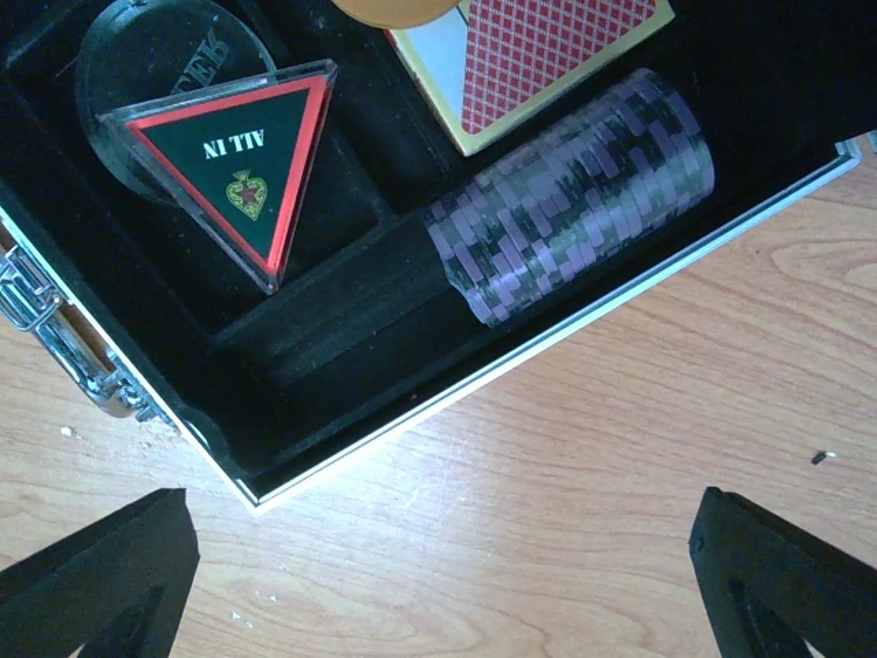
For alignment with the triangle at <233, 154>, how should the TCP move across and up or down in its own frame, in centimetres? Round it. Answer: Move the gripper 6cm to the left and 5cm up.
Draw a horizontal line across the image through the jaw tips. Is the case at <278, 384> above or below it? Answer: In the image, the case at <278, 384> is above the jaw tips.
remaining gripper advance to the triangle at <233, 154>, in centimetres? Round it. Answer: 9cm more.
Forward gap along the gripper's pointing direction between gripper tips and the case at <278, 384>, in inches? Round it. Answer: 4in from the fingertips.
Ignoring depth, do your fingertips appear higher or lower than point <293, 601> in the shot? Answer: In the shot, the fingertips appear higher than point <293, 601>.
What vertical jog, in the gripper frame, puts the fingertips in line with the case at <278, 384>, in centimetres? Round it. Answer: The TCP, moving up or down in the gripper's own frame to center on the case at <278, 384>, needs to go 3cm down.
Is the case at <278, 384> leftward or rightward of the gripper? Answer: Looks like left.
